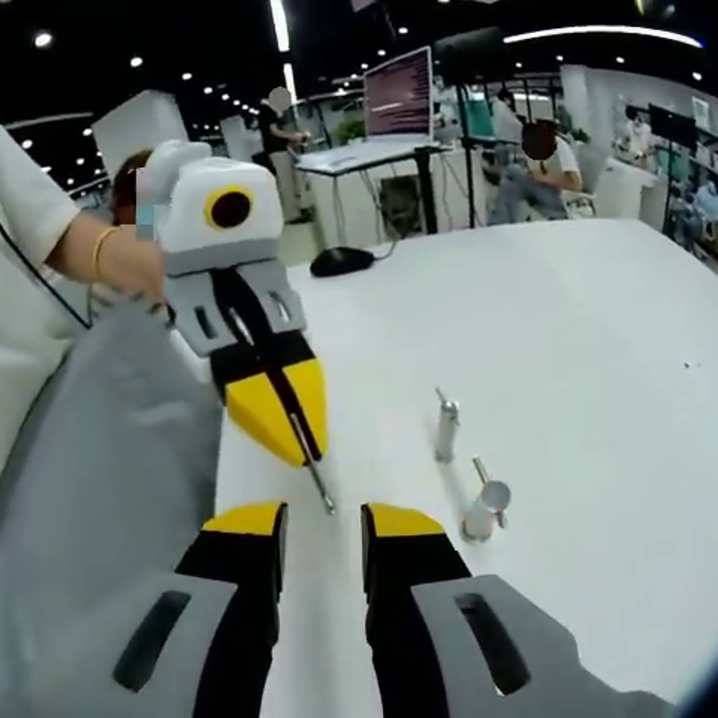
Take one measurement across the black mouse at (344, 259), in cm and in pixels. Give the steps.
Actual span ≈ 10.9 cm
Endpoints: (309, 266), (372, 254)
Apparent span = √((372 − 309)² + (266 − 254)²) = 64 px
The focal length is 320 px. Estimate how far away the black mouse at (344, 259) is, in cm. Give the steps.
Distance from the camera = focal length × actual span ÷ apparent span = 320 × 10.9 ÷ 64 = 54.5 cm
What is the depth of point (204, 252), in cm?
16.5
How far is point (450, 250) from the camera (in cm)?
49.9
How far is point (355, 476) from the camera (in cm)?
24.5
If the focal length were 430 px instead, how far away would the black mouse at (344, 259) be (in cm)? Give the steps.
Distance from the camera = focal length × actual span ÷ apparent span = 430 × 10.9 ÷ 64 = 73.2 cm
